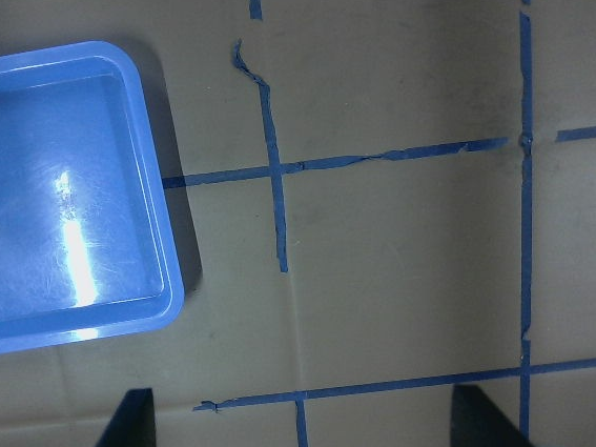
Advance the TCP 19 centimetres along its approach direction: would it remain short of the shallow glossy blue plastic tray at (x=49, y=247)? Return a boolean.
True

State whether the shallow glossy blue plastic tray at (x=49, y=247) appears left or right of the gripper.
Left.

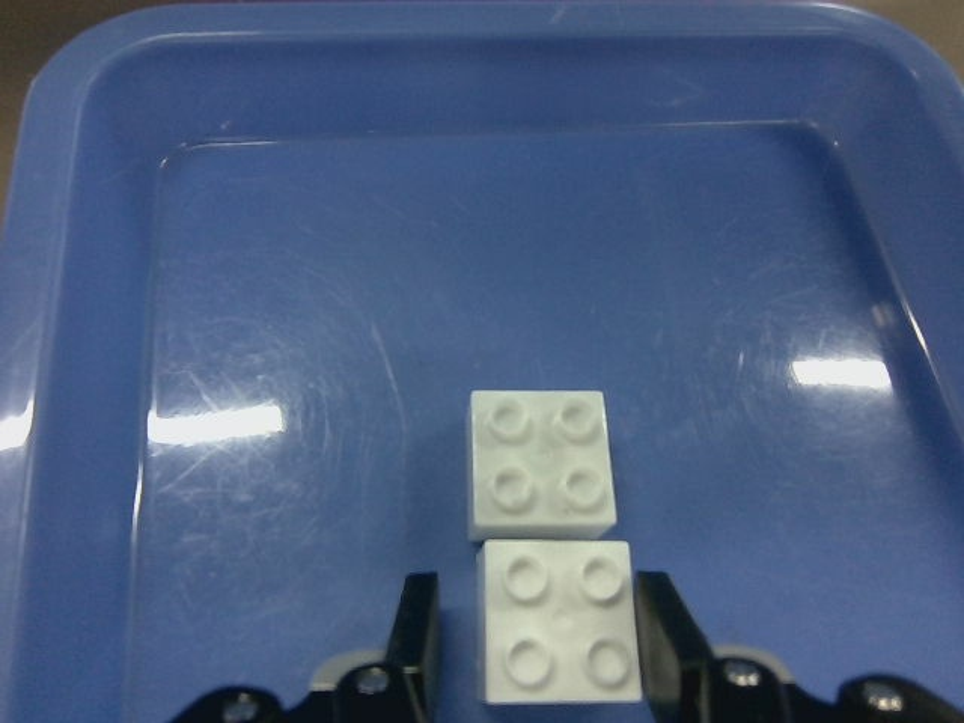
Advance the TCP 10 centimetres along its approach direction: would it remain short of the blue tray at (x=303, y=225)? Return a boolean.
False

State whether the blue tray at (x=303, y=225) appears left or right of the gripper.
Left.

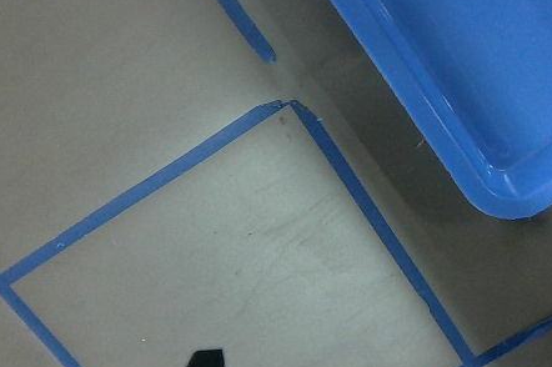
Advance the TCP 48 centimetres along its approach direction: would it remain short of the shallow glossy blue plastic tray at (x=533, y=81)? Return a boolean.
False

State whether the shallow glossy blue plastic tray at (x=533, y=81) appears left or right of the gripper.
Right.

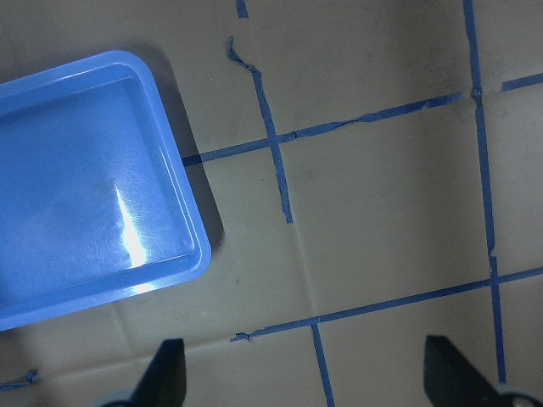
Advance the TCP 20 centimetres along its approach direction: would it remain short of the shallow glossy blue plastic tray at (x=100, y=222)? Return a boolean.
True

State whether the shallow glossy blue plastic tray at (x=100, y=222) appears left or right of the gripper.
Left.

